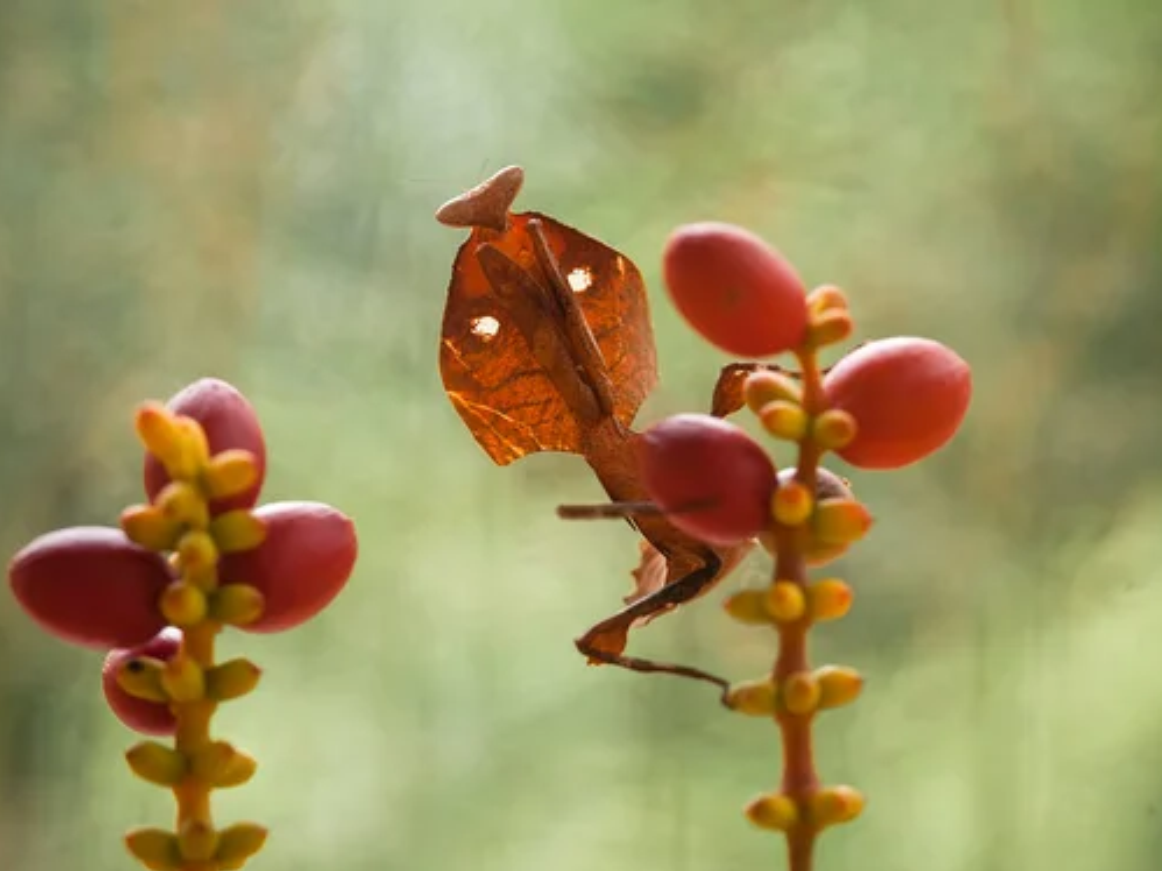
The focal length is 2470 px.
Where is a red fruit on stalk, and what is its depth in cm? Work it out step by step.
Location: (91, 585)
Opposite edges: (10, 567), (157, 604)
Size in pixels = √((157 - 10)² + (604 - 567)²) = 152 px
Real size ≈ 1.3 cm
Depth = focal length · real size / size in pixels = 2470 · 1.3 / 152 = 21.1 cm
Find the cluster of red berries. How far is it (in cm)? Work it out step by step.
Location: (187, 557)
Opposite edges: (84, 646), (261, 483)
Size in pixels = √((261 - 84)² + (646 - 483)²) = 241 px
Real size ≈ 2.1 cm
Depth = focal length · real size / size in pixels = 2470 · 2.1 / 241 = 21.5 cm
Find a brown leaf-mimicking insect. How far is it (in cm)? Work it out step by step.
Location: (571, 385)
Opposite edges: (483, 185), (716, 683)
Size in pixels = √((716 - 483)² + (683 - 185)²) = 550 px
Real size ≈ 5.2 cm
Depth = focal length · real size / size in pixels = 2470 · 5.2 / 550 = 23.4 cm
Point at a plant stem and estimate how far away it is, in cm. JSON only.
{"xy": [797, 664], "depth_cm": 21.4}
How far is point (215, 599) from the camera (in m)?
0.21
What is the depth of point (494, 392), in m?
0.24
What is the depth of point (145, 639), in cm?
21.4
